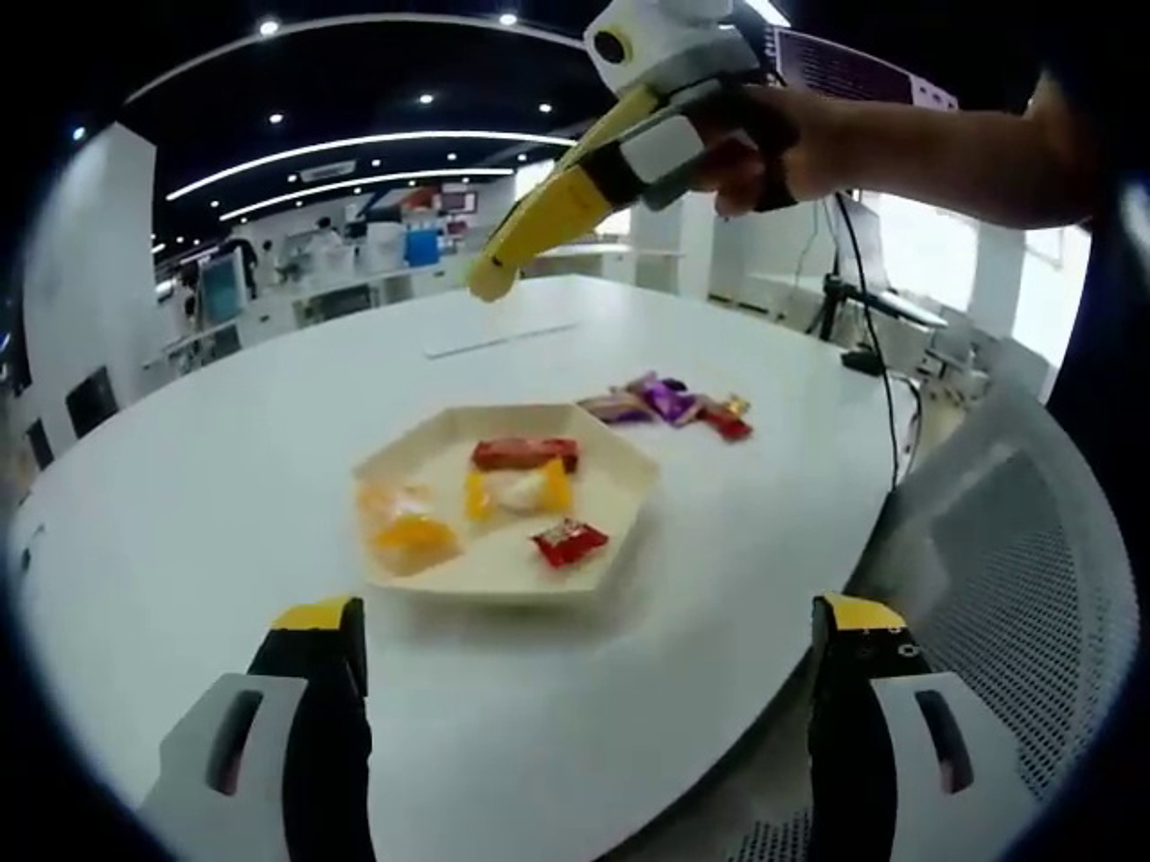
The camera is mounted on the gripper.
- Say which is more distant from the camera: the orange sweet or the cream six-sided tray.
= cream six-sided tray
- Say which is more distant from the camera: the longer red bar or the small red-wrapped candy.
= longer red bar
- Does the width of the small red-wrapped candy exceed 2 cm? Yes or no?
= Yes
